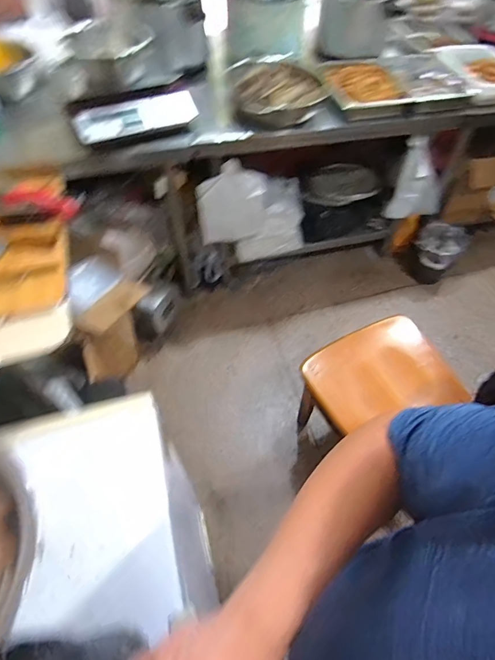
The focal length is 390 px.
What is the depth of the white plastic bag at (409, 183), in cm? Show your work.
Endpoints: (428, 136), (400, 219)
Actual size: about 38.1 cm
Size in pixels = sqrt((428 - 400)^2 + (219 - 136)^2) = 88 px
Depth = focal length * actual size / size in pixels = 390 * 38.1 / 88 = 168.9 cm
